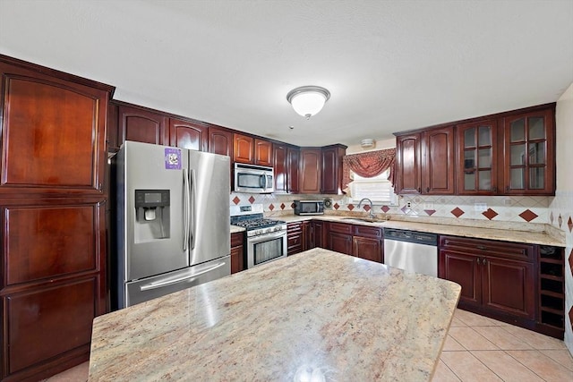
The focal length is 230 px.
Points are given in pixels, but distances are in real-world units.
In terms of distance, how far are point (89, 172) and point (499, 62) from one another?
308 cm

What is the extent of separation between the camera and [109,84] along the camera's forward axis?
6.05ft

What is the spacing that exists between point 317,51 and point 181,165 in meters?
1.48

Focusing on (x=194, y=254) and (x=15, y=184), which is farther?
(x=194, y=254)

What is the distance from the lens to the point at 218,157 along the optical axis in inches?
93.9

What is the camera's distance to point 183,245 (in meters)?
2.09

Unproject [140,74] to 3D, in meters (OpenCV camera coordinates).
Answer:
(-1.09, -0.86, 1.70)

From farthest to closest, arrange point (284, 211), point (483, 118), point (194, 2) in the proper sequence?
point (284, 211) > point (483, 118) > point (194, 2)

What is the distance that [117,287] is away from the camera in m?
1.98

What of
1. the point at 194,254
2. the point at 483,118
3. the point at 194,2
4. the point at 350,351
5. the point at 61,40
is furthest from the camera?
the point at 483,118

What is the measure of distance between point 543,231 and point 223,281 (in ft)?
11.2

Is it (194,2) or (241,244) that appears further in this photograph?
(241,244)

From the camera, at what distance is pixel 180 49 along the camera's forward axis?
1.41 meters

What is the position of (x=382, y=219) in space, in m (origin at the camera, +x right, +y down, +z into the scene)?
(1.58, 0.47, 3.76)

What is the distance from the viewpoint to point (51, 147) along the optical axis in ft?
5.39

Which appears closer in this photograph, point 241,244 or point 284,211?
point 241,244

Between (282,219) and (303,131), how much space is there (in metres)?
1.46

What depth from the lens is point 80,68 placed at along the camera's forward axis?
1618 mm

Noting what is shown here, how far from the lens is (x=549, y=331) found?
6.88 ft

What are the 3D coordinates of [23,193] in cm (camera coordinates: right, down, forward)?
(-178, 2, 155)

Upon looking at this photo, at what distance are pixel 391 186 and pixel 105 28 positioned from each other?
375 centimetres

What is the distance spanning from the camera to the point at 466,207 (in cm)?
301

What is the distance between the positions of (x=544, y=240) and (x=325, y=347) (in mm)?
2723
